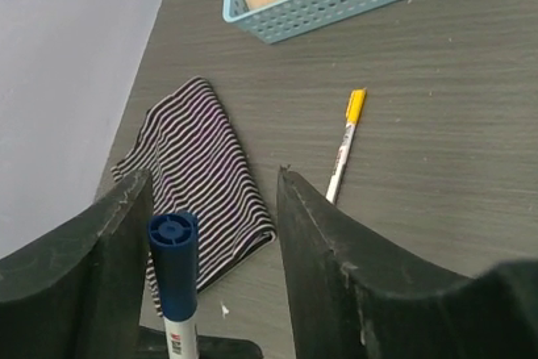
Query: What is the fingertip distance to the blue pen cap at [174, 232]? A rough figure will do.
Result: 26 millimetres in a straight line.
